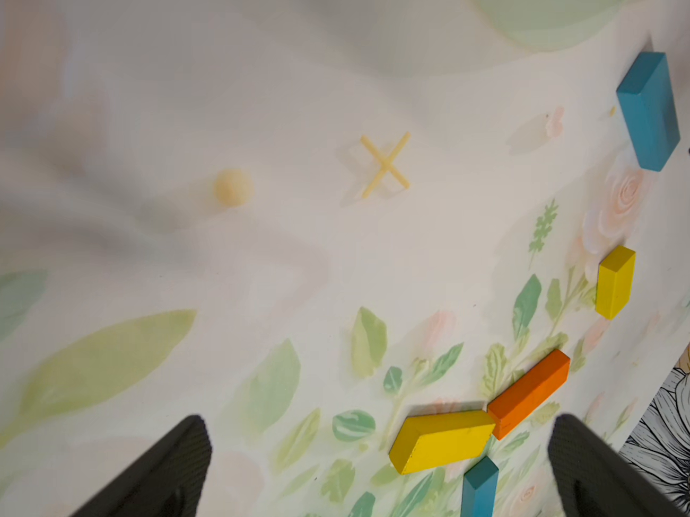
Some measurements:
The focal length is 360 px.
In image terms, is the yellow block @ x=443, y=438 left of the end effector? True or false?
False

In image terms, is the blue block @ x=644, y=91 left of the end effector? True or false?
False

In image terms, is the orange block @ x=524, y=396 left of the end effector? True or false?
False

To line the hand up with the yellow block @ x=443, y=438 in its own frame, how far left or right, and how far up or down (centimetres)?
Shift 3.9 centimetres to the right and 13.2 centimetres down.

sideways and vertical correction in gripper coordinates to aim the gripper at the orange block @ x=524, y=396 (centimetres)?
To line the gripper up with the orange block @ x=524, y=396 in its own frame, it should move 11.3 centimetres to the right and 15.0 centimetres down.

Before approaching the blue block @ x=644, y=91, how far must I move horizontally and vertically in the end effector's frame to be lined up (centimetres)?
Aligning the claw with the blue block @ x=644, y=91 in the gripper frame takes 16.2 centimetres to the right and 6.3 centimetres up.

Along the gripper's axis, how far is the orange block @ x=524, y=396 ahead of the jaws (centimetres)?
Close to 13.9 centimetres.

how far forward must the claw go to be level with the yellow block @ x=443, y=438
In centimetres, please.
Around 9.2 centimetres to go.

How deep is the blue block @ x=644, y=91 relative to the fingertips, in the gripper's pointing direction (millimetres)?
Approx. 174 millimetres.

